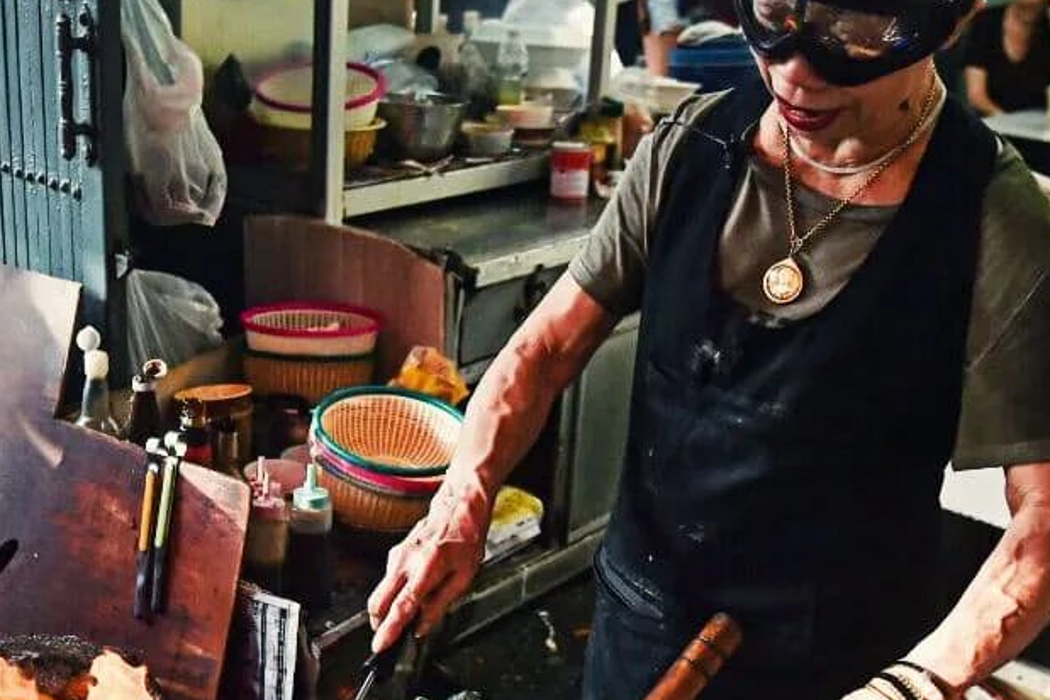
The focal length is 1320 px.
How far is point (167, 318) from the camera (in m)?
3.516
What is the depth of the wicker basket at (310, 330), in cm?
356.2
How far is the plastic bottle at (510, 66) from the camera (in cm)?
474.2
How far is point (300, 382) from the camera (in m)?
3.525
